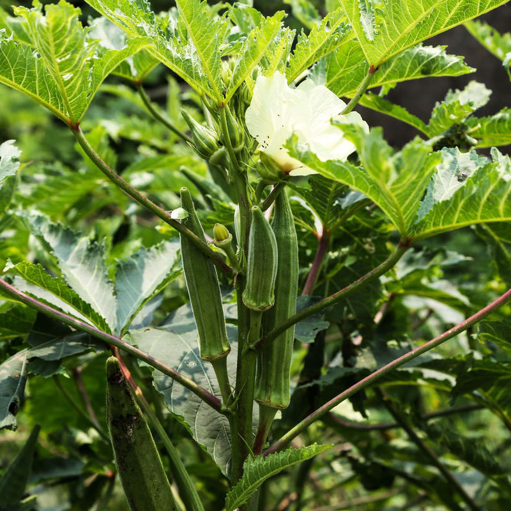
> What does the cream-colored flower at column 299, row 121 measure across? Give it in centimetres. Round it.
Around 7 centimetres, I'd say.
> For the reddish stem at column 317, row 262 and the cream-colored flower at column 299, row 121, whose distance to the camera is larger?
It's the reddish stem.
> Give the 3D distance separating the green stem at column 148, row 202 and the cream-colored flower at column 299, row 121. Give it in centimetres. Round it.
Straight line: 11 centimetres.
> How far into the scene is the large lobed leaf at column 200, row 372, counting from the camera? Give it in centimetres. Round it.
62 centimetres.
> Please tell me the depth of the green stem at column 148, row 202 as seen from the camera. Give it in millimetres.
It's roughly 548 millimetres from the lens.
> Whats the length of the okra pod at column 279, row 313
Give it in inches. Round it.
Approximately 6 inches.
